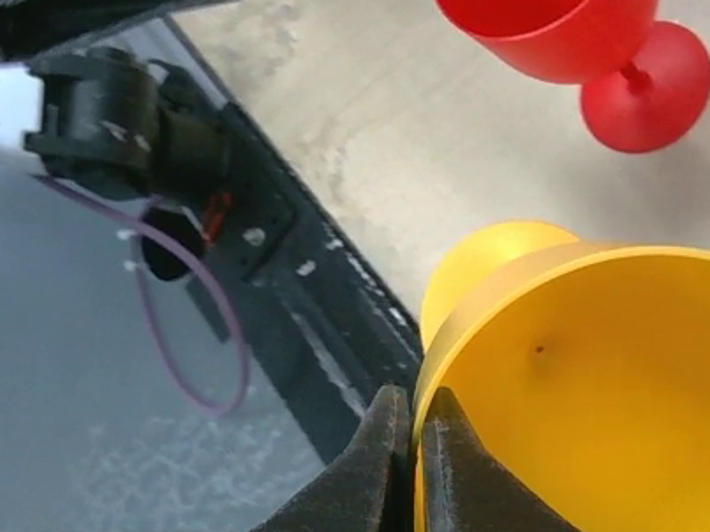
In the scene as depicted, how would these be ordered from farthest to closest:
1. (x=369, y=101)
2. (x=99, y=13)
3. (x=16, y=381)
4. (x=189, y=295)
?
1. (x=16, y=381)
2. (x=189, y=295)
3. (x=369, y=101)
4. (x=99, y=13)

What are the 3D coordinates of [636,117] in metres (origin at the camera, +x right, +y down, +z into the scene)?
(0.156, -0.082, 0.416)

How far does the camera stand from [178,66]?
0.667 meters

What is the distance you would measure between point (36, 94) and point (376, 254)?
0.760 feet

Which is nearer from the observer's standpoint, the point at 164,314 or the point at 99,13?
the point at 99,13

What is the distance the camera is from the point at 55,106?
49.7 cm

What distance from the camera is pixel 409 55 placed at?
526 mm

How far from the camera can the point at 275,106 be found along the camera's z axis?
598mm

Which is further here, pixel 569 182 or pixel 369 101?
pixel 369 101

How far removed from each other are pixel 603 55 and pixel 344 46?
0.932ft

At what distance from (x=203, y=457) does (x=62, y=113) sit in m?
0.262

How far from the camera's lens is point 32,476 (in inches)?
28.18

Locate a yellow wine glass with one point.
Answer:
[668, 397]

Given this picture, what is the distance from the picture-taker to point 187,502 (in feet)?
1.929

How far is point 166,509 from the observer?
1.974 ft

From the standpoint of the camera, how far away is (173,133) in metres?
0.563

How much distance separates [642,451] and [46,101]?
17.49 inches

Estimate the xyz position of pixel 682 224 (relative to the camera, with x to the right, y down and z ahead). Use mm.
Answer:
(176, -22, 398)
